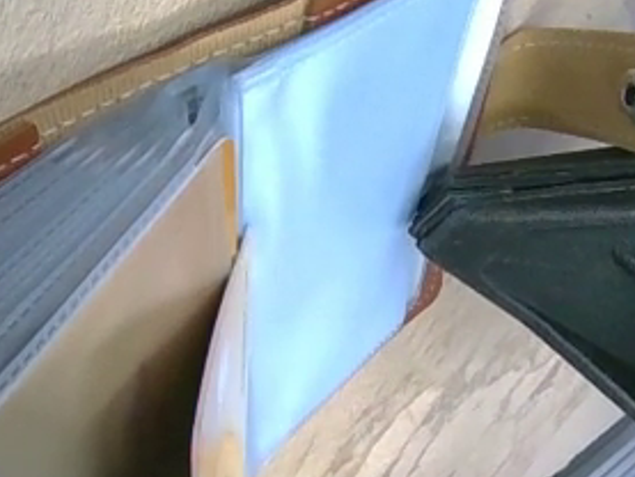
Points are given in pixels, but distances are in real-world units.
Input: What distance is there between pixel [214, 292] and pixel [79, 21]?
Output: It comes to 1.5 in.
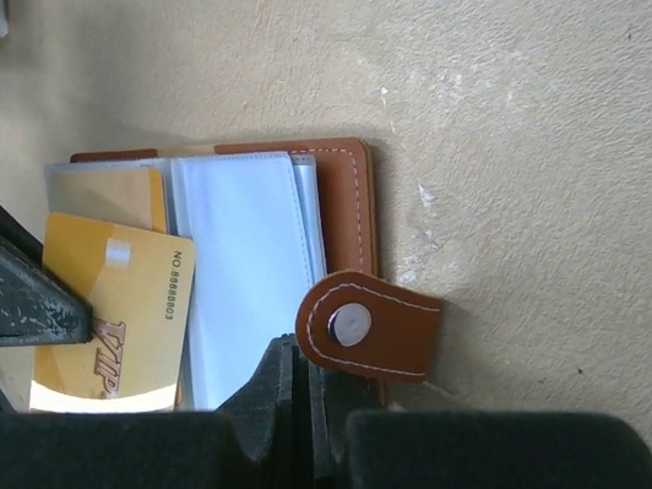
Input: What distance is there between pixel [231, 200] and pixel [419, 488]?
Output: It comes to 5.4 in.
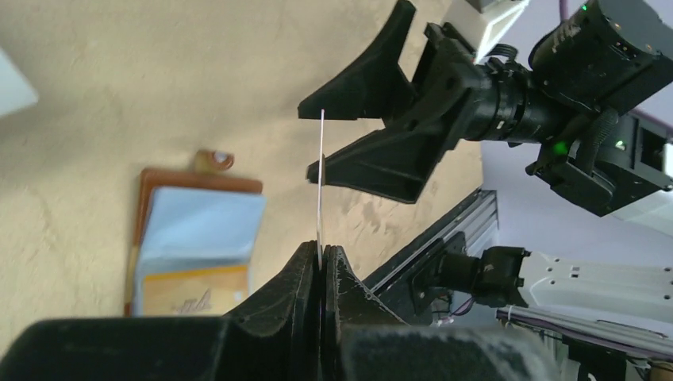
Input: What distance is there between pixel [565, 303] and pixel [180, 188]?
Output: It comes to 18.9 in.
